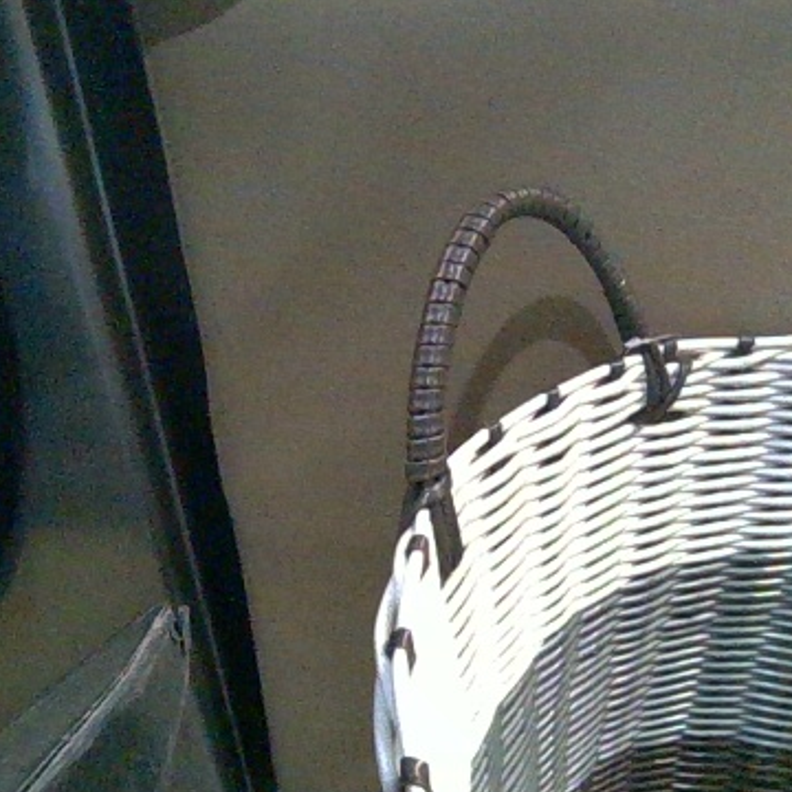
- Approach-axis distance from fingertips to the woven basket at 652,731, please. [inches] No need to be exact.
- 10 inches
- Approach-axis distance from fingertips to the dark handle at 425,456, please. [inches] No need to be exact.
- 6 inches
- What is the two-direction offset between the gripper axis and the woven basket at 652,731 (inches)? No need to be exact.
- Right 4 inches and down 13 inches
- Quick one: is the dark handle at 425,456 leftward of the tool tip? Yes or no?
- Yes
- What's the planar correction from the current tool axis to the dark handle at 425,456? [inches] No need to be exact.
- Left 1 inch and down 3 inches
